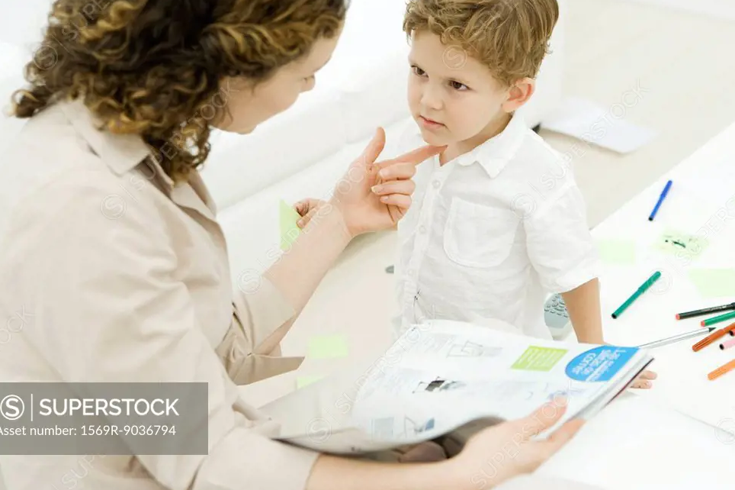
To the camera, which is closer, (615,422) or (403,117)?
(615,422)

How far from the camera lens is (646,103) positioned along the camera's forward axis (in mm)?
3005

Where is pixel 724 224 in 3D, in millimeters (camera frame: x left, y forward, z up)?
(-628, 1394, 36)

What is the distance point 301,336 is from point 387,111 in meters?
0.71

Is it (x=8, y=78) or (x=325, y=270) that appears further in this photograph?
(x=8, y=78)

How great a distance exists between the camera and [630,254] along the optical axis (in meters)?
1.33

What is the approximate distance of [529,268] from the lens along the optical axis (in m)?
1.33

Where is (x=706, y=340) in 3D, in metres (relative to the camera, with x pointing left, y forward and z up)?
(-0.49, 1.14, -0.14)

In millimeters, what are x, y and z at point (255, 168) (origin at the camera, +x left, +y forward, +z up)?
(287, 2051, 197)

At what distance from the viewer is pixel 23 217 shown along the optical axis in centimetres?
76

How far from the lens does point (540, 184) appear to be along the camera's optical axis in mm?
1229

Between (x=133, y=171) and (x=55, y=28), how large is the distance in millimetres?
177

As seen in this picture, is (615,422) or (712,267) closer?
(615,422)

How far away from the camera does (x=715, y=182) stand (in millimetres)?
1487

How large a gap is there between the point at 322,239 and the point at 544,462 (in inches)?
20.7

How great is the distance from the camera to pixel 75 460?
88cm

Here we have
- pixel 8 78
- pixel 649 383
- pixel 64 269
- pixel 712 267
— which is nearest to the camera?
pixel 64 269

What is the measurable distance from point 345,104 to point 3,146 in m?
0.90

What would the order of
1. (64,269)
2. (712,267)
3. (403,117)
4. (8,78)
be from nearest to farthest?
1. (64,269)
2. (712,267)
3. (8,78)
4. (403,117)

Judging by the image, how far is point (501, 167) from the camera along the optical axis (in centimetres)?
124

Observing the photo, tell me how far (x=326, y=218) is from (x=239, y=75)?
434 millimetres

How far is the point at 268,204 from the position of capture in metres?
2.08

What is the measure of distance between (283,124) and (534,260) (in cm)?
101
